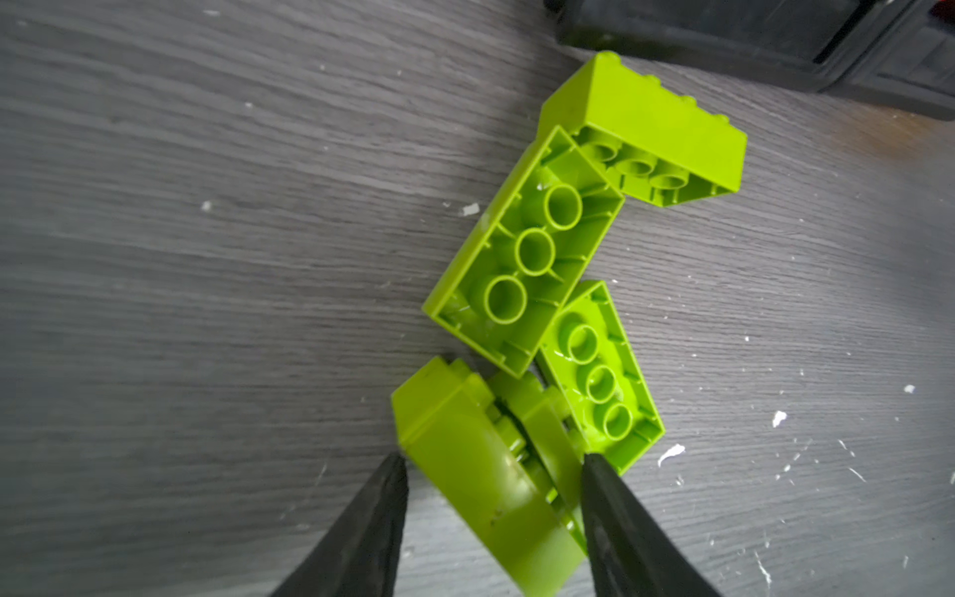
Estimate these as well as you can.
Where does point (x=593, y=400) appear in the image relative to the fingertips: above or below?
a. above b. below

a.

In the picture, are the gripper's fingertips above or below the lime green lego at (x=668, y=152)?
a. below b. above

a.

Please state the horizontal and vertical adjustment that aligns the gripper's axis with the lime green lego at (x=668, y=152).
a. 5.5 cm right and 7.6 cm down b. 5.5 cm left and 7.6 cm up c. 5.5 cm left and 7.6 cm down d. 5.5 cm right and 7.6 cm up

d.

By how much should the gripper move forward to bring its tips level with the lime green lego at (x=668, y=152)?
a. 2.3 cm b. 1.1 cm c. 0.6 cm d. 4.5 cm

d.

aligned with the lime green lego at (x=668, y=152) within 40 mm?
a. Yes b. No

b.

